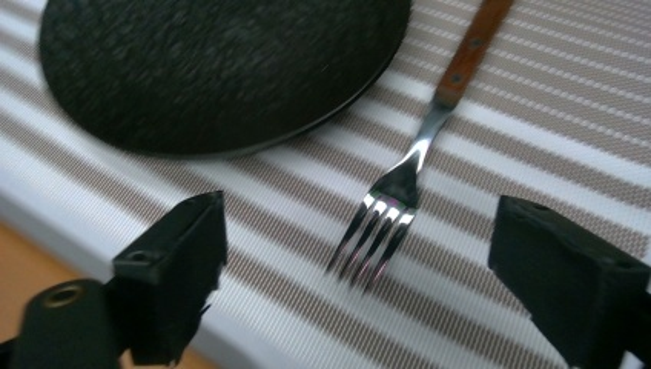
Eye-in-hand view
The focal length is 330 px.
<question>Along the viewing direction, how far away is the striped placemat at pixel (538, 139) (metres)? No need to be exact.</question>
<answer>0.16 metres</answer>
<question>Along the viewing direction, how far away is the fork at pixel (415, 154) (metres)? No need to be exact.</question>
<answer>0.16 metres</answer>
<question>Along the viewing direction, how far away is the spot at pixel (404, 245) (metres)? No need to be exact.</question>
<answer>0.15 metres</answer>
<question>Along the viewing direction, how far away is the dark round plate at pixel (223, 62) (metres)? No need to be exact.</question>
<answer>0.19 metres</answer>
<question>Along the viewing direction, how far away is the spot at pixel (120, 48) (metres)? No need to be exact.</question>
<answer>0.19 metres</answer>
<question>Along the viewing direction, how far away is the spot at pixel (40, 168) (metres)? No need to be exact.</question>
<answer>0.18 metres</answer>
